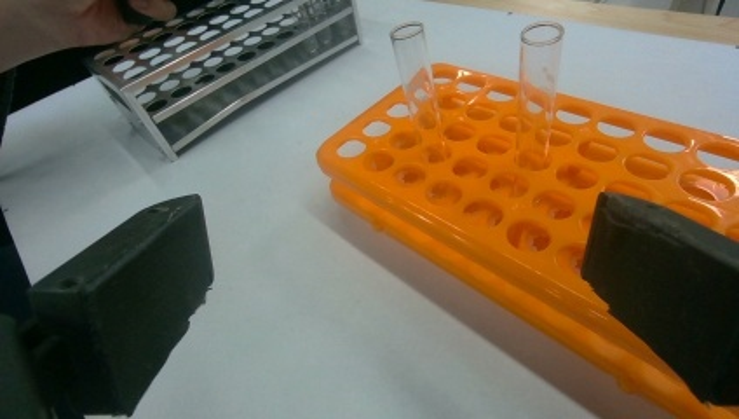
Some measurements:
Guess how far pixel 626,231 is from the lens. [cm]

7.3 cm

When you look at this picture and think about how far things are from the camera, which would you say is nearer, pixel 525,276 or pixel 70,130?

pixel 525,276

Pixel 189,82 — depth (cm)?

32.5 cm

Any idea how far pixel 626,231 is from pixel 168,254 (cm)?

8.8 cm

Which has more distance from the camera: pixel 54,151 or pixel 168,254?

pixel 54,151

